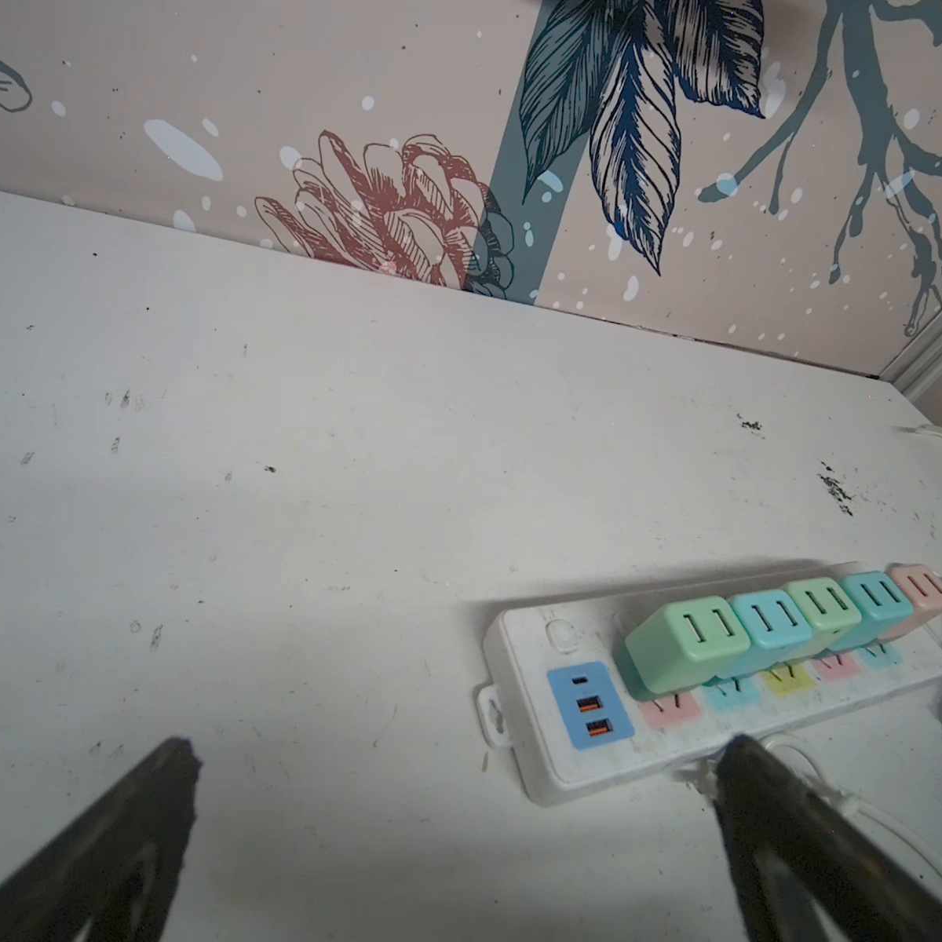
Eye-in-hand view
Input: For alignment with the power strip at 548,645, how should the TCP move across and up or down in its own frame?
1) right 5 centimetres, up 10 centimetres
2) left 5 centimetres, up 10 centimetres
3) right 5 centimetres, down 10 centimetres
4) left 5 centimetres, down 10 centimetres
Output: 3
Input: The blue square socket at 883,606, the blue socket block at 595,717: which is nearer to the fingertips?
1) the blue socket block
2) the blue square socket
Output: 1
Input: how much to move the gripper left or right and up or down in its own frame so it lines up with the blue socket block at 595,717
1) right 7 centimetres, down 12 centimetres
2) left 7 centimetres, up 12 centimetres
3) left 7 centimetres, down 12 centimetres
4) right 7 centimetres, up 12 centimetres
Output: 1
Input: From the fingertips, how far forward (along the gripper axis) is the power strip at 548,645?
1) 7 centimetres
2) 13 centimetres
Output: 2
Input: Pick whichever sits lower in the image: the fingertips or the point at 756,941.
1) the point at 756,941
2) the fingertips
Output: 1
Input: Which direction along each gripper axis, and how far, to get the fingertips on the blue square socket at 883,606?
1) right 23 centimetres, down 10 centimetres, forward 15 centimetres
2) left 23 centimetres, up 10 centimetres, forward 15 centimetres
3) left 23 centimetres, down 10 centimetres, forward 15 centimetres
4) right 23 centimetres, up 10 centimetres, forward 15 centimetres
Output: 1
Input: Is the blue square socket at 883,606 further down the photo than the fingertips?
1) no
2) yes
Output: 1
